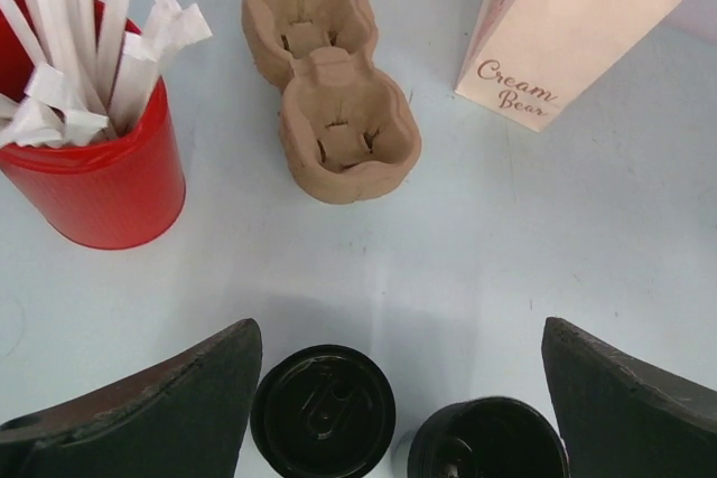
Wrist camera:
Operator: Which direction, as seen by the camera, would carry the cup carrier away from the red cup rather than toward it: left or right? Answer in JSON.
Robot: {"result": "right"}
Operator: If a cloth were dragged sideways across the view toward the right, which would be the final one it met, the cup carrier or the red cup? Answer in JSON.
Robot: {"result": "the cup carrier"}
